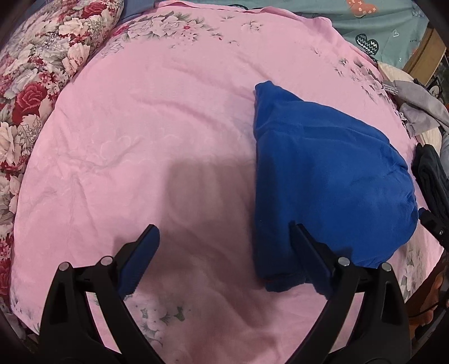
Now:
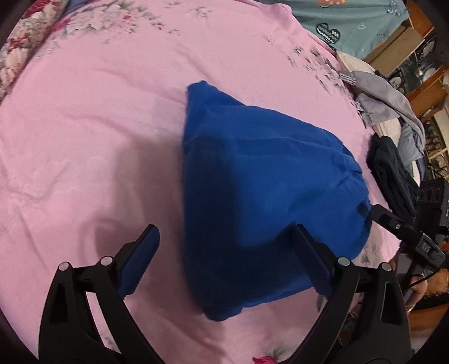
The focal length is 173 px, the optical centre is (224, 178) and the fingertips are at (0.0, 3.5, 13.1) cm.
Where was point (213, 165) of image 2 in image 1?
[286, 142]
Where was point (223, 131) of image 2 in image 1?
[291, 119]
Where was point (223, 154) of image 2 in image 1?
[293, 136]
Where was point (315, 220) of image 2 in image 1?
[370, 202]
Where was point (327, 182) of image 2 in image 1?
[378, 170]
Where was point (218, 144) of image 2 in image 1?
[289, 128]
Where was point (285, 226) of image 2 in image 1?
[345, 201]
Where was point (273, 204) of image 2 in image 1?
[336, 179]
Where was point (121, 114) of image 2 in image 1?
[196, 103]
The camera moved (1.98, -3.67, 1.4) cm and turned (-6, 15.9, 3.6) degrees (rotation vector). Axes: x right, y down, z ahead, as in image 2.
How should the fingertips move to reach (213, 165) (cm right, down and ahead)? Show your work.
Match in image 1: (286, 142)
Lens distortion: small
Without the rotation = (286, 142) rotated by (6, -15.9, -3.6) degrees = (234, 123)
Disparity in y = 123 - 165 = -42 px
Pixels from centre = 123 - 178 = -55 px
Depth = (focal length * move down - pixels from centre * move ahead) / disparity = (173 * (-3.67) - (-55) * 1.4) / (-42) = (-634.91 - (-77)) / (-42) = -557.91 / (-42) = 13.3 cm
Right of the camera = (x - centre x) * depth / focal length = (213 - 224) * 13.3 / 173 = -0.8 cm
Down from the camera = (y - centre y) * depth / focal length = (165 - 178) * 13.3 / 173 = -1.0 cm
From the fingertips = (right, down, depth) - fingertips = (-0.8, -1.0, 13.3) - (0.0, 3.5, 13.1) = (-0.8, -4.5, 0.2) cm
Between the fingers? no
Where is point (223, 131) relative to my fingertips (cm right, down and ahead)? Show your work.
Match in image 1: (291, 119)
Lens distortion: too large to triangulate
Depth ~ 14.2 cm
Right of the camera = (x - centre x) * depth / focal length = (223 - 224) * 14.2 / 173 = -0.1 cm
Down from the camera = (y - centre y) * depth / focal length = (131 - 178) * 14.2 / 173 = -3.9 cm
From the fingertips = (right, down, depth) - fingertips = (-0.1, -3.9, 14.2) - (0.0, 3.5, 13.1) = (-0.1, -7.4, 1.1) cm
Between the fingers? no
